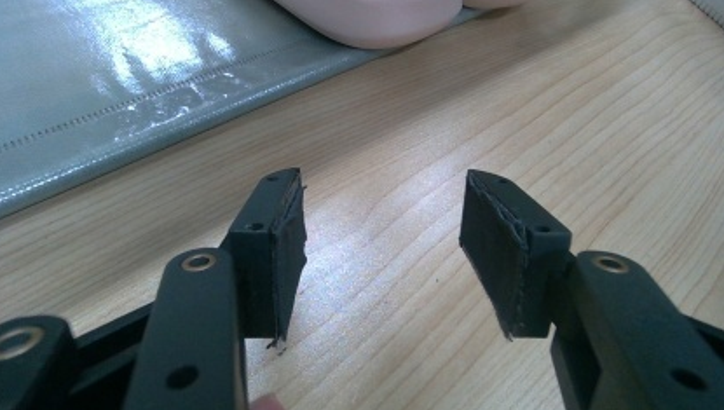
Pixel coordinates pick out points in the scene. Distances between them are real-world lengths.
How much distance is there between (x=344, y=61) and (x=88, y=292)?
152mm

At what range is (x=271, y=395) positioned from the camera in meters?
0.120

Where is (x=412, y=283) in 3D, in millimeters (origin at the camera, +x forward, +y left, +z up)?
(148, -20, -31)

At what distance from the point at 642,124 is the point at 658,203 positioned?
58mm

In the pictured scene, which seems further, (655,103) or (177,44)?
(655,103)

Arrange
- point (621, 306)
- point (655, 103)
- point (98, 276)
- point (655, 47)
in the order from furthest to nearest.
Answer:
point (655, 47) > point (655, 103) > point (98, 276) > point (621, 306)

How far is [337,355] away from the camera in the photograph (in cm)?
13.0

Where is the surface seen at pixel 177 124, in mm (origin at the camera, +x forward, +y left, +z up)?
(160, 79, 34)

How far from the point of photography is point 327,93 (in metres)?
0.191

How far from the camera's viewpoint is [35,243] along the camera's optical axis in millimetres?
130

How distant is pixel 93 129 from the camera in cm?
15.2

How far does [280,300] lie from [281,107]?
0.396 ft

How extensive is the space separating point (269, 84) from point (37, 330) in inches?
5.77

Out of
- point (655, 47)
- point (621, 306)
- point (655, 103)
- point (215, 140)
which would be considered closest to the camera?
point (621, 306)

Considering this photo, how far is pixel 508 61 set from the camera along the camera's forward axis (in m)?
0.233

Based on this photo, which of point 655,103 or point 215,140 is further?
point 655,103

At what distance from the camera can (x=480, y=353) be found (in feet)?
0.456

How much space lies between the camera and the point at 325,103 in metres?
0.187

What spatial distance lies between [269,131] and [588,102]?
189 millimetres

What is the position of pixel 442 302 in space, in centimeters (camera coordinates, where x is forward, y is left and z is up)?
(14.6, -3.1, -3.8)

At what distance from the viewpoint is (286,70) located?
7.42 inches
